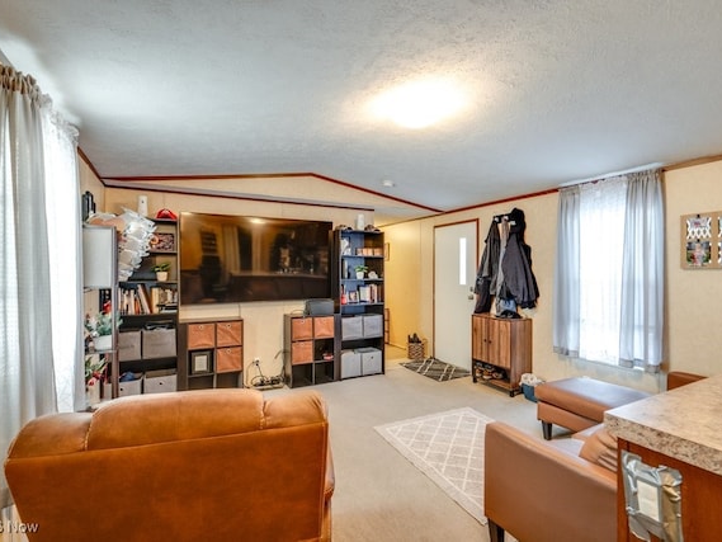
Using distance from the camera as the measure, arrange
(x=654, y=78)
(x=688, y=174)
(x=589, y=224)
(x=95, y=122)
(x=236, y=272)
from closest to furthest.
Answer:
(x=654, y=78) → (x=95, y=122) → (x=688, y=174) → (x=589, y=224) → (x=236, y=272)

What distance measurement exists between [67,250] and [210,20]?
4.85ft

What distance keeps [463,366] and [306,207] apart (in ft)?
9.84

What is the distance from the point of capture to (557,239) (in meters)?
3.80

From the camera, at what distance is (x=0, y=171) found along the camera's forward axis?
149 cm

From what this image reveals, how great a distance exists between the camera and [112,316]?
276 centimetres

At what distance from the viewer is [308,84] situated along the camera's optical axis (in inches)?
80.4

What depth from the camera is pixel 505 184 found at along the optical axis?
3.89 m

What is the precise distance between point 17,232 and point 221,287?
2684 millimetres

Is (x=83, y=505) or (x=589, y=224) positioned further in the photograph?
(x=589, y=224)

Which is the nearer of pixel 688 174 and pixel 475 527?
pixel 475 527

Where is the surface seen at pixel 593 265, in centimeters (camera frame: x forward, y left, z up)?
(353, -225, 5)

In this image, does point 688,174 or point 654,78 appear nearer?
point 654,78

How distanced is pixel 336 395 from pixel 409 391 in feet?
2.62

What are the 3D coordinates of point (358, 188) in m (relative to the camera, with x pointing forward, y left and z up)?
(4.69, 0.02, 1.04)

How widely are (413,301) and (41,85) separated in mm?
5206

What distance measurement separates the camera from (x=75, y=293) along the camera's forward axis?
2.14 meters

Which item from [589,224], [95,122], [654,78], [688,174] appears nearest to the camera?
[654,78]

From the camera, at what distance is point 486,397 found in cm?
387

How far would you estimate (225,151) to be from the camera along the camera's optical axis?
317 centimetres

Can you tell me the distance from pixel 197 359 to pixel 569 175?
4143 mm

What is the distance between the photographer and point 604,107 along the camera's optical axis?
6.93 feet

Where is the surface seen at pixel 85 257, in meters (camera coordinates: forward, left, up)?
(2.44, 1.74, 0.09)
